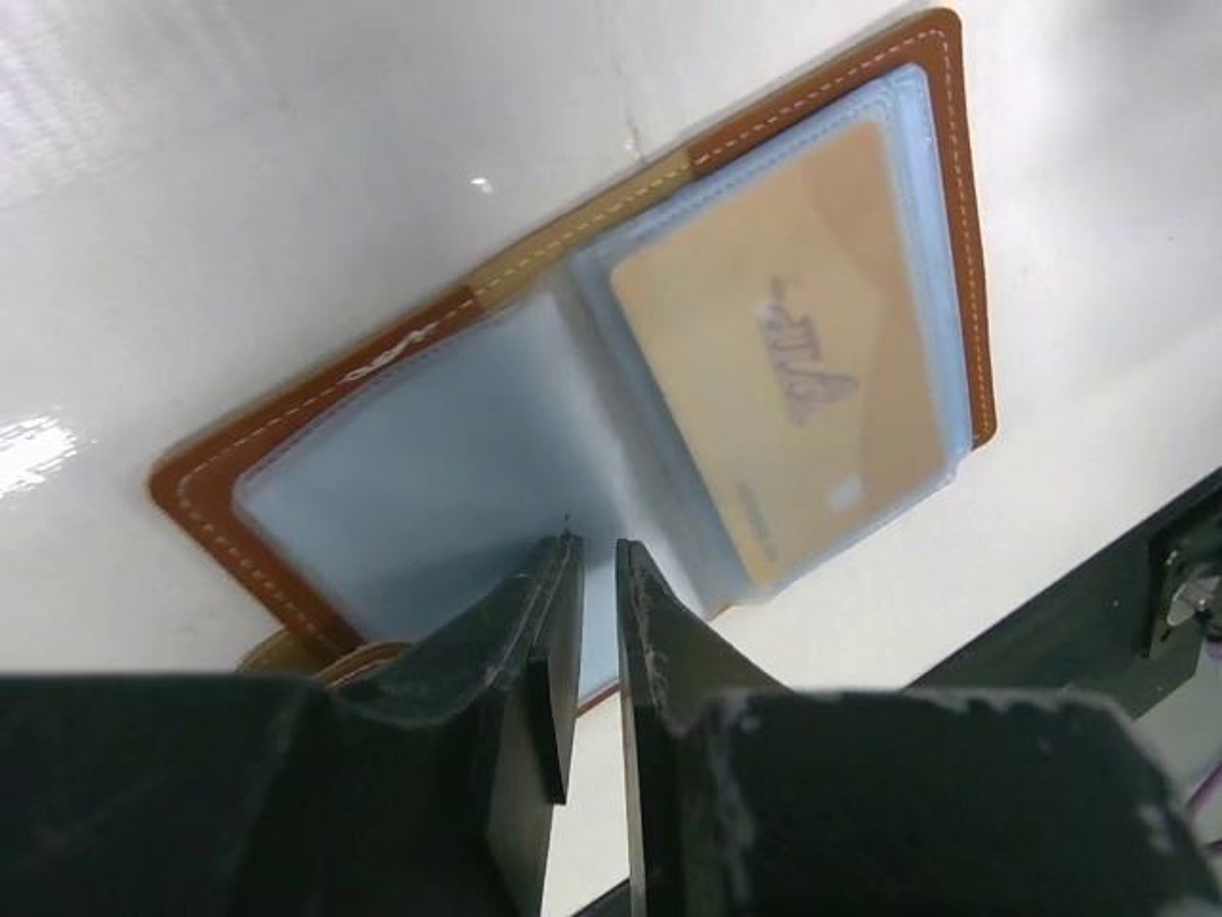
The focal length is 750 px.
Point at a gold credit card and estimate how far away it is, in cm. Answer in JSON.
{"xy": [770, 314], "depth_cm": 13.8}
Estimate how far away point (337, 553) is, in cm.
12.7
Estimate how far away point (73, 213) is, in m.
0.095
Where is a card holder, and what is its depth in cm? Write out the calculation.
Pixel: (722, 367)
Edges: (288, 627), (975, 224)
Size in the image = sqrt((975 - 288)^2 + (627 - 224)^2) = 796 px
Physical size: about 15.7 cm
Distance from the camera = focal length * physical size / size in the image = 750 * 15.7 / 796 = 14.8 cm
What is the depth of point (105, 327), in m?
0.102
